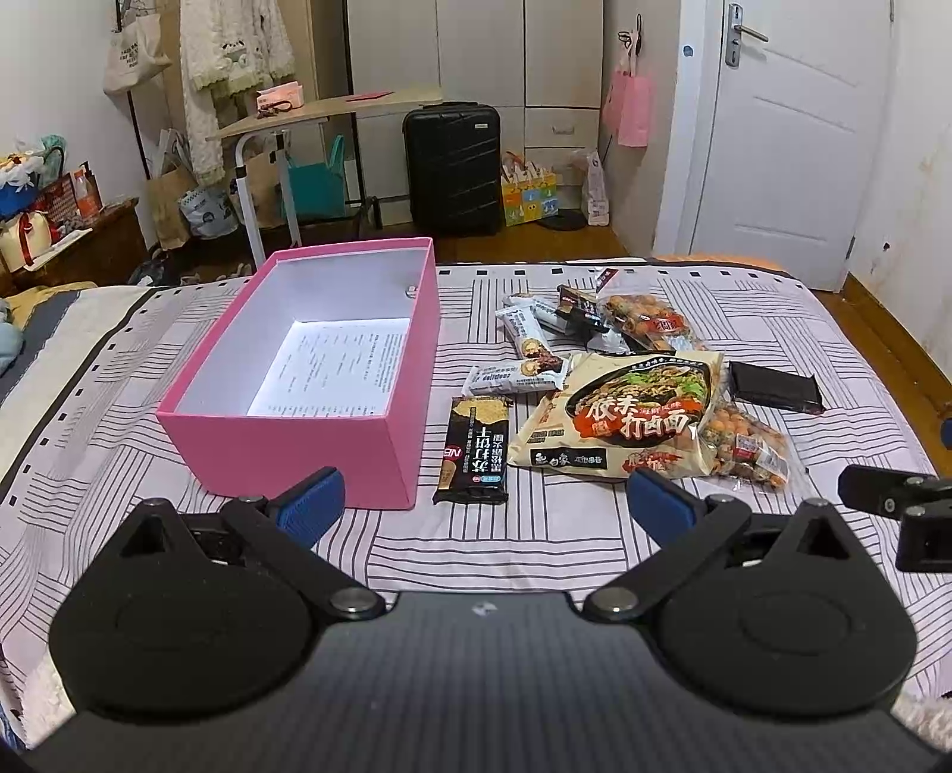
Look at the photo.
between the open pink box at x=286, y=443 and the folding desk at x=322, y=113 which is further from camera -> folding desk
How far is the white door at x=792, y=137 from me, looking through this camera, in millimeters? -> 1096
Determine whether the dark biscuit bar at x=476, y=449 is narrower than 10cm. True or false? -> True
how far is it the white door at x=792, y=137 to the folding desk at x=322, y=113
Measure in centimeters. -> 147.4
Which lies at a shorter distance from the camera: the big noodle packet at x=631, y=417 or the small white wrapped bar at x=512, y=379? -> big noodle packet
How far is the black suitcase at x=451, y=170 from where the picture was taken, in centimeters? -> 155.6
